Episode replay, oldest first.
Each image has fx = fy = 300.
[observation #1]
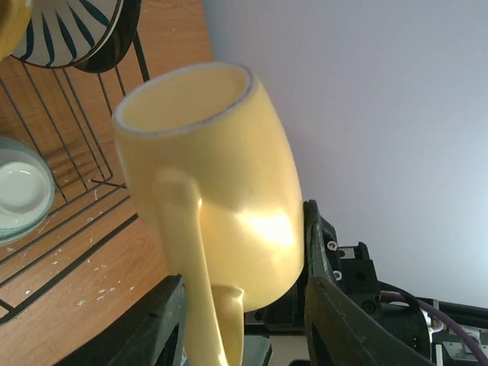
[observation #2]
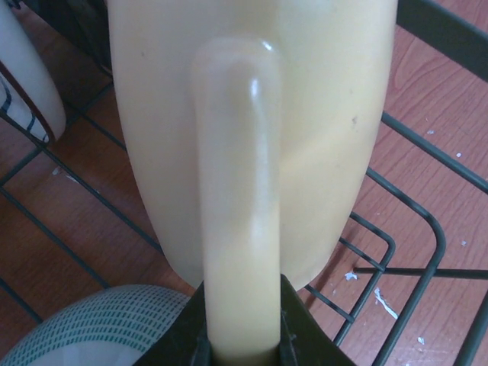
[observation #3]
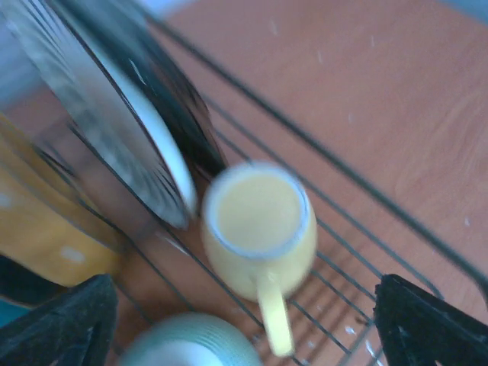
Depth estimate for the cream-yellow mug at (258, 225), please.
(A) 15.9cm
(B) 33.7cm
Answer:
A
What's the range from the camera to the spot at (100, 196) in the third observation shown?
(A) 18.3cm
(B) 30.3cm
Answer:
B
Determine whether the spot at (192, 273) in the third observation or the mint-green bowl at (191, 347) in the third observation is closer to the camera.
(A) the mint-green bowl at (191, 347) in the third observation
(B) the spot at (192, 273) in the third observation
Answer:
A
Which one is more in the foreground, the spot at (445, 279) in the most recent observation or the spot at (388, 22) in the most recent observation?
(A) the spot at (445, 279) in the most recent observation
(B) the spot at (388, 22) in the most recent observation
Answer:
A
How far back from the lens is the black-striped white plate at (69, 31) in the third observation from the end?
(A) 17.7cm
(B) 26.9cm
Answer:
B
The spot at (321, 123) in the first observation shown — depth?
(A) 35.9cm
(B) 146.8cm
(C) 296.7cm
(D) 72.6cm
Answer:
D
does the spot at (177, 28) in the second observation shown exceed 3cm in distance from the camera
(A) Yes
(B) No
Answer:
A
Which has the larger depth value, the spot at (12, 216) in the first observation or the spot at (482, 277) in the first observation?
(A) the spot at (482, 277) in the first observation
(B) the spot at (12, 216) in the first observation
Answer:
A
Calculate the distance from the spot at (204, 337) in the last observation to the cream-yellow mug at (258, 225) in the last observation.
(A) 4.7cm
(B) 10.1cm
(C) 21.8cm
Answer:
B
